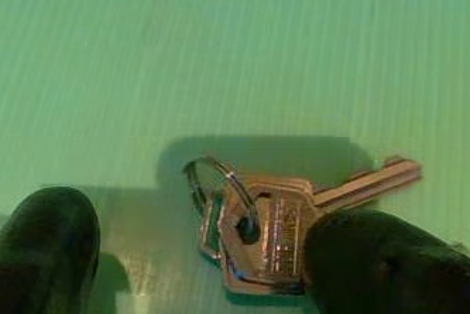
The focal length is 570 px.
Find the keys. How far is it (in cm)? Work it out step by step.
Location: (275, 227)
Edges: (301, 292), (302, 179)
Size in the image = √((302 - 301)² + (292 - 179)²) = 113 px
Real size ≈ 2.2 cm
Distance = focal length × real size / size in the image = 570 × 2.2 / 113 = 11.1 cm
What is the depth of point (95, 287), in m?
0.110
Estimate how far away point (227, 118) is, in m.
0.123
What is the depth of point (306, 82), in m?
0.126
